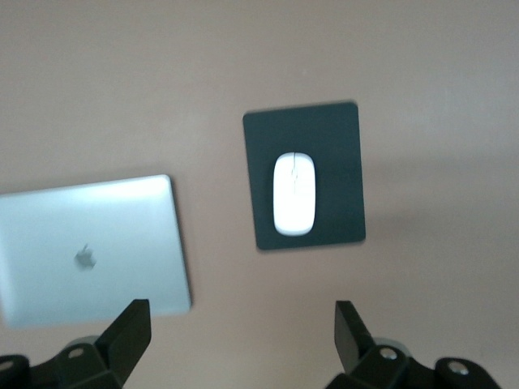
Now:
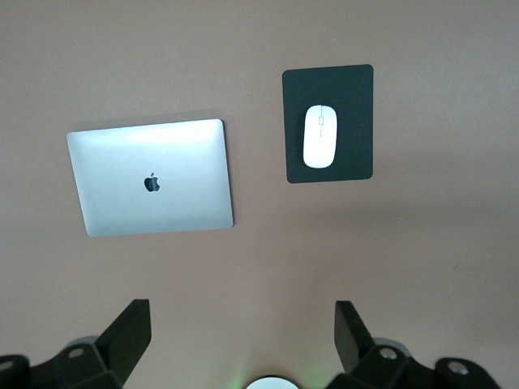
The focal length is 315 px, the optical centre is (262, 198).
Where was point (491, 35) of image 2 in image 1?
[502, 60]
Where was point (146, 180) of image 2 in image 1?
[77, 254]
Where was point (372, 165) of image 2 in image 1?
[364, 227]
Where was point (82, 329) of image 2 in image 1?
out of view
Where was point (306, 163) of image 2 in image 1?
[279, 226]
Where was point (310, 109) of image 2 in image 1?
[280, 158]
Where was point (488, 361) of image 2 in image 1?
out of view
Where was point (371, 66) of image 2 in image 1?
[354, 103]
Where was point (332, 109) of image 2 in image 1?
[309, 158]
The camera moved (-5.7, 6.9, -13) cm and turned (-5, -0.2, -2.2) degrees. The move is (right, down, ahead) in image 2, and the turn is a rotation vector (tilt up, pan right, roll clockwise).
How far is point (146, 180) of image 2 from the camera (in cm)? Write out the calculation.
In image 1: (77, 254)
Lens distortion: small
With the camera's turn undone = (77, 254) rotated by (5, 0.2, 2.2) degrees = (79, 219)
Parallax in x = 79 - 146 = -67 px
Pixels from centre = 79 - 262 = -183 px
Depth = (focal length × move right - pixels from centre × move ahead) / parallax = (315 × (-5.7) - (-183) × (-13)) / (-67) = (-1795.5 - 2379) / (-67) = -4174.5 / (-67) = 62.3 cm
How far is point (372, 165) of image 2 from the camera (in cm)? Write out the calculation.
In image 1: (364, 227)
Lens distortion: small
With the camera's turn undone = (364, 227) rotated by (5, 0.2, 2.2) degrees = (364, 203)
Parallax in y = 203 - 165 = 38 px
Pixels from centre = 203 - 198 = 5 px
Depth = (focal length × move down - pixels from centre × move ahead) / parallax = (315 × 6.9 - 5 × (-13)) / 38 = (2173.5 - (-65)) / 38 = 2238.5 / 38 = 58.9 cm
